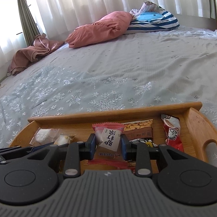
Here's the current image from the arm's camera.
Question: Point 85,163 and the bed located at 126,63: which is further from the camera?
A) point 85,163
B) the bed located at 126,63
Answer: B

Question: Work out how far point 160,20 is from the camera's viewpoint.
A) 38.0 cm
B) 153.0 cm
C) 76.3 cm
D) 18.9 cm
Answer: C

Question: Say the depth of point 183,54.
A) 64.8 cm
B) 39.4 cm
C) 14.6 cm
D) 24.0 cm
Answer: B

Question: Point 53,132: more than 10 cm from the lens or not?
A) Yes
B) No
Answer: A

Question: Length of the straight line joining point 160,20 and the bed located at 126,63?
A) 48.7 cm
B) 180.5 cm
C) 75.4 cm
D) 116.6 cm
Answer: C

